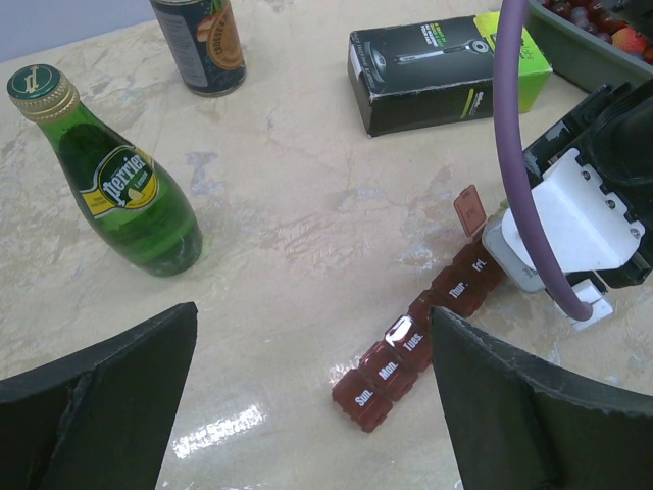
remaining stroke from fingertips to the green lid at column 33, row 82:
11.2 cm
the green lid at column 33, row 82 lateral position vs fingertips:
left 14.0 cm
sideways move to the black-and-lime box at column 418, row 76:
right 9.3 cm
